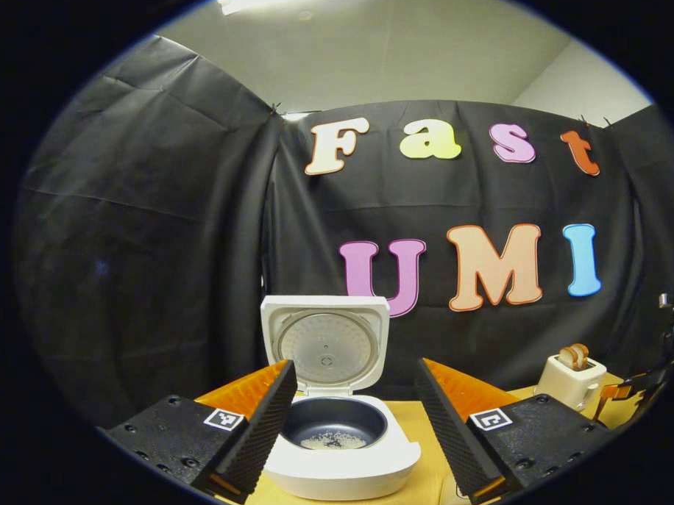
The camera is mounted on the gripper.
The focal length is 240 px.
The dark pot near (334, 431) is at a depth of 0.376m.
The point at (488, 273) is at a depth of 0.608m.
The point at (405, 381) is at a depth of 0.679m.
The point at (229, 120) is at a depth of 0.666m.
